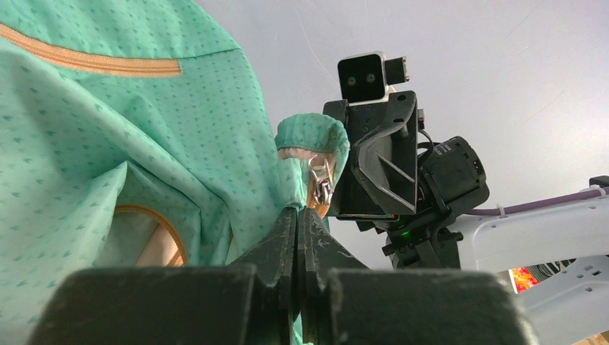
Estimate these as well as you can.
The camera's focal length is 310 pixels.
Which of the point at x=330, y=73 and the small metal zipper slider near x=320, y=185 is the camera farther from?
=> The point at x=330, y=73.
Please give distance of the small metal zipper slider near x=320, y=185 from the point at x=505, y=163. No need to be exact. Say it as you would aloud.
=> Twenty-three inches.
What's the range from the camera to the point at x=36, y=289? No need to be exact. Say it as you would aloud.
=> Four inches.
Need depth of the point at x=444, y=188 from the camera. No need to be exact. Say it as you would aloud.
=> Twelve inches.
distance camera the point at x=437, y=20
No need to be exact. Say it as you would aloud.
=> Seventeen inches.
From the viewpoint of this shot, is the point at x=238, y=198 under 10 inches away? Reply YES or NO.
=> YES.
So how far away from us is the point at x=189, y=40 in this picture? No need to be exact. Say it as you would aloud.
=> Seven inches.
